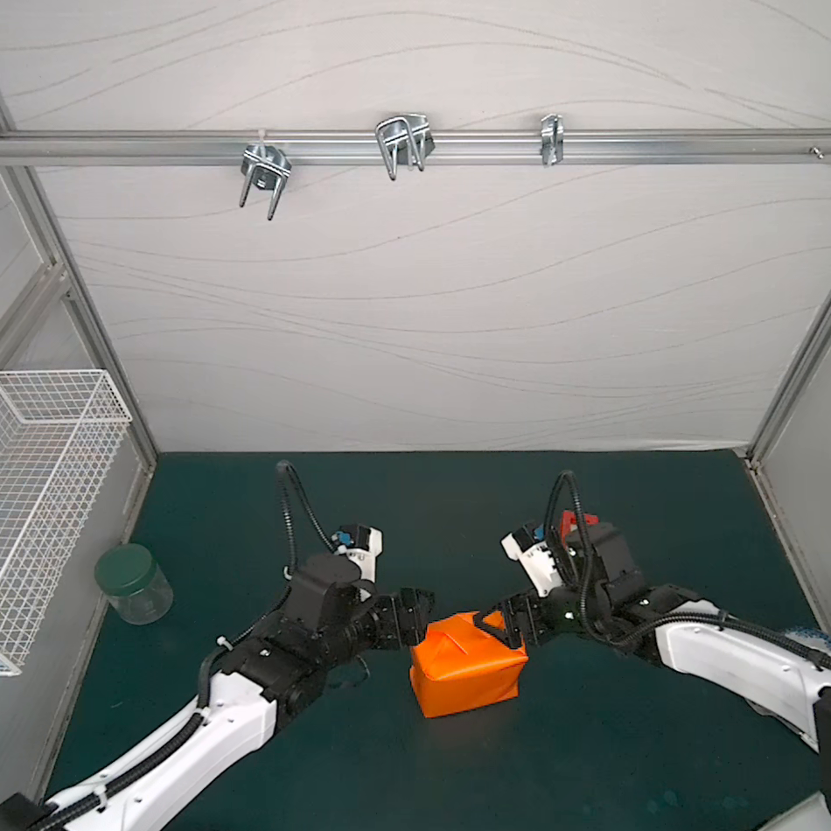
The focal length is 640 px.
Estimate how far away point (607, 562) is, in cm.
70.2
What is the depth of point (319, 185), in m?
0.88
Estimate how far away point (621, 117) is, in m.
0.80
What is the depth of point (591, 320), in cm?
105.9
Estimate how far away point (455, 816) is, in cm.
84.7
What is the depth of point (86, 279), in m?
0.99
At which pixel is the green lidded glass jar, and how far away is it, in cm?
(141, 591), 94.0 cm
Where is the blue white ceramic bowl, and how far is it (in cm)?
(811, 637), 93.9 cm
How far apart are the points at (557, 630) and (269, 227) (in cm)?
69.5
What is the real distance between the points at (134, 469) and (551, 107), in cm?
94.8
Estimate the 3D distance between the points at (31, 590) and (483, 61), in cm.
78.8
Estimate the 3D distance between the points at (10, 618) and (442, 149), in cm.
73.4
